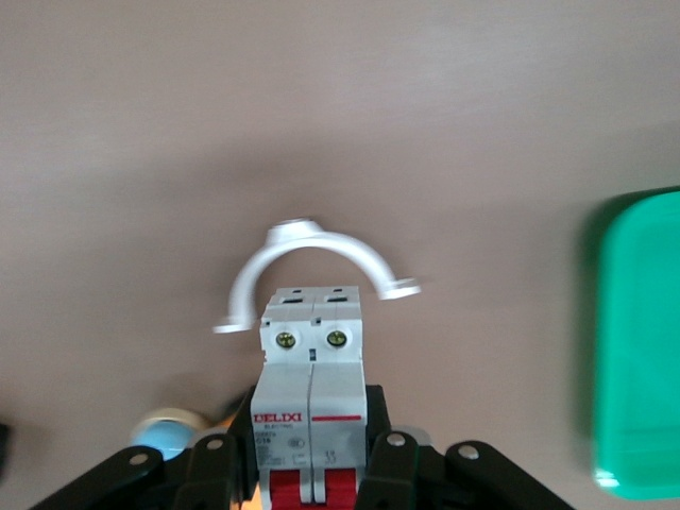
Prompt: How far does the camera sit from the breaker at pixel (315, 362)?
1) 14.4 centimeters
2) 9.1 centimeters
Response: 1

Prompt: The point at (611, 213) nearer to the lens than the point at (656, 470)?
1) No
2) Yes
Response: 2

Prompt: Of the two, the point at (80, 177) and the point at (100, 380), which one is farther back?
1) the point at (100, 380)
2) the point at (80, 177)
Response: 1

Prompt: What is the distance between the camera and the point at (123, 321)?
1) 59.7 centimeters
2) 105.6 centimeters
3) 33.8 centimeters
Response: 3

